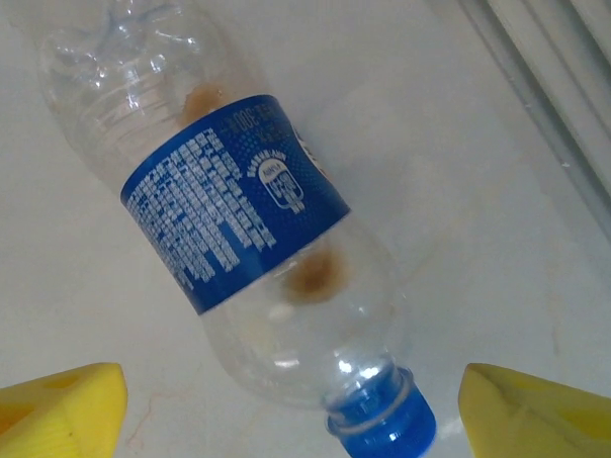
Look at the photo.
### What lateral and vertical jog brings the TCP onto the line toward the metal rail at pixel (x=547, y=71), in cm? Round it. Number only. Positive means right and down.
[9, -6]

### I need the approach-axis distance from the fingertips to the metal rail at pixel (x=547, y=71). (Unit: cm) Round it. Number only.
8

